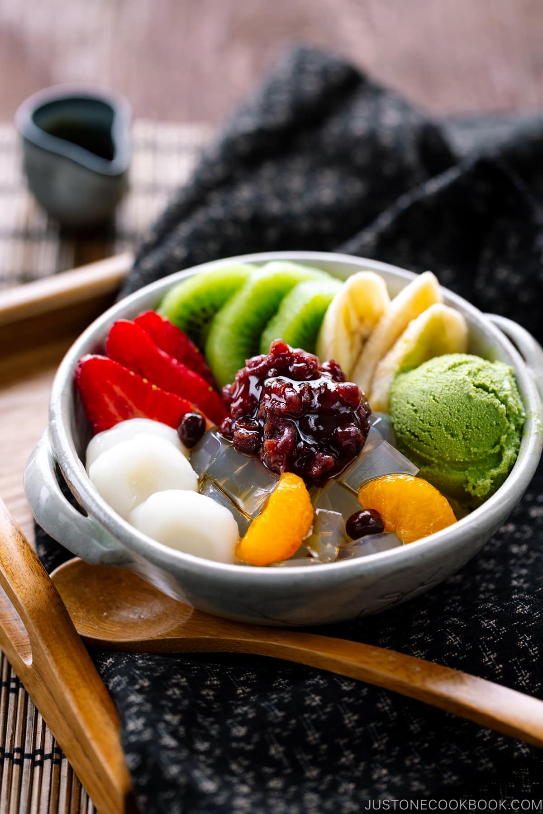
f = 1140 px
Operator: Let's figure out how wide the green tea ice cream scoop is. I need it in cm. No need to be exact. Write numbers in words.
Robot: Five centimetres.
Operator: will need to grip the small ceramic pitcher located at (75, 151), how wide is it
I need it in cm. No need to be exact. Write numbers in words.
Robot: Five centimetres.
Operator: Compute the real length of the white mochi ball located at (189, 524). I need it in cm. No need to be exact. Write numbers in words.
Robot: Three centimetres.
